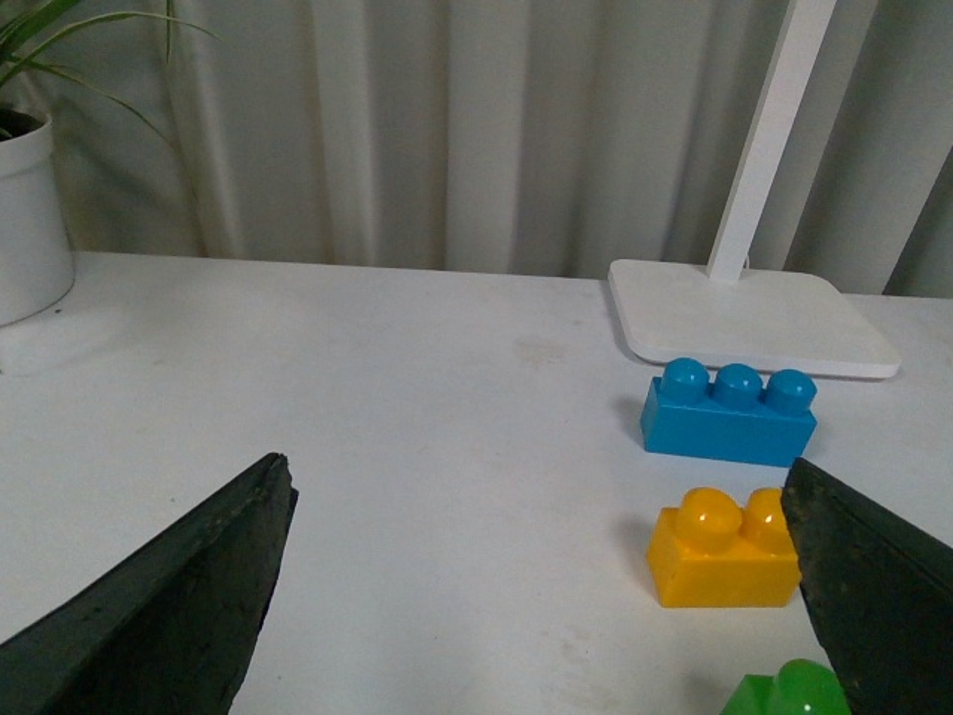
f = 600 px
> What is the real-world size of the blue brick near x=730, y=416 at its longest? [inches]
Maybe 4.0 in.
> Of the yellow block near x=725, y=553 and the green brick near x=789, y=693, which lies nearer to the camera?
I'd say the green brick.
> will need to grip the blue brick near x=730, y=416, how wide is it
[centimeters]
Around 6.3 cm across.
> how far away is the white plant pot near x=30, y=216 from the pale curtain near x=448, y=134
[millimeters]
approx 373 mm
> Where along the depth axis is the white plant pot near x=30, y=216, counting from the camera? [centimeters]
I'd say 47.3 cm.
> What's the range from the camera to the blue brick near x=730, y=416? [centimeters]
36.5 cm from the camera.
